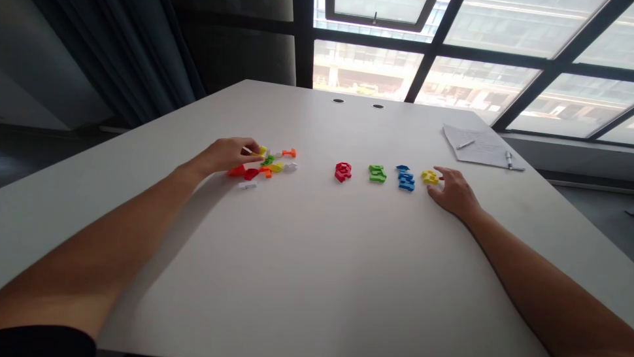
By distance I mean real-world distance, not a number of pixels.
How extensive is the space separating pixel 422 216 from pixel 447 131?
0.593 metres

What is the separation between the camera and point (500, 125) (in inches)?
60.02

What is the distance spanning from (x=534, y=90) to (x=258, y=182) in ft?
6.825

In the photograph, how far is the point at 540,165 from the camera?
146.6 centimetres

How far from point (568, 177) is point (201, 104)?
282.1 centimetres

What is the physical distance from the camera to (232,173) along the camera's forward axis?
1.634ft

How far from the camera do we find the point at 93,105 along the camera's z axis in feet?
6.139

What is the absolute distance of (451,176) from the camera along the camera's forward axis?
0.432 metres

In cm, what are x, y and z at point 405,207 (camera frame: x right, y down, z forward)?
(19.1, 8.3, 41.8)

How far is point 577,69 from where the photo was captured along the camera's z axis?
1095 millimetres

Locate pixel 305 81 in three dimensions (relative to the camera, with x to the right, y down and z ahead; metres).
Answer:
(-0.073, -0.978, 1.538)

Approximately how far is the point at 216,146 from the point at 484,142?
2.901 ft

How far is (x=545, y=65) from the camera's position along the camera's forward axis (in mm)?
1124

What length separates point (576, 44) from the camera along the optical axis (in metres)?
1.003

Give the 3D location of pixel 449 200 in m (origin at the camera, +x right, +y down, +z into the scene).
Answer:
(0.290, 0.063, 0.413)

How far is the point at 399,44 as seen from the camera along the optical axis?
1123 millimetres
